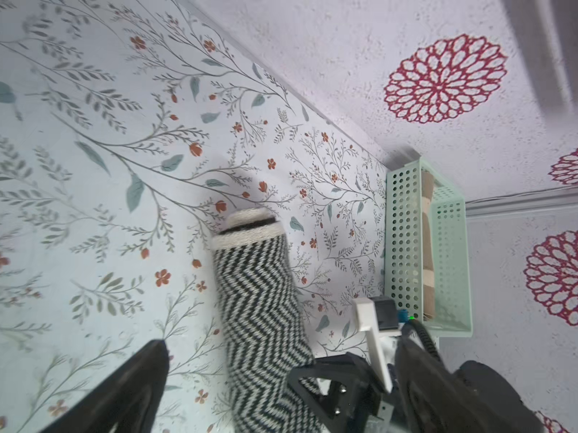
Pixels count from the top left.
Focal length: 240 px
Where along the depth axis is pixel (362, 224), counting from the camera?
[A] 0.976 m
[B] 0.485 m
[B]
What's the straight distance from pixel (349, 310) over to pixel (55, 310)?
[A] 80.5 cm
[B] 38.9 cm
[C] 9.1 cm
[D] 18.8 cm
[B]
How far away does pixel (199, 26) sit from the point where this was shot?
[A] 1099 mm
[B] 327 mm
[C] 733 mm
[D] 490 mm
[B]
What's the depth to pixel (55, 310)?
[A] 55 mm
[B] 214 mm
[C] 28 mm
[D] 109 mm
[B]
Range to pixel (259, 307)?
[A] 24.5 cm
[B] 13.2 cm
[A]
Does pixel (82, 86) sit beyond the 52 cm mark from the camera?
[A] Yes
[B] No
[B]
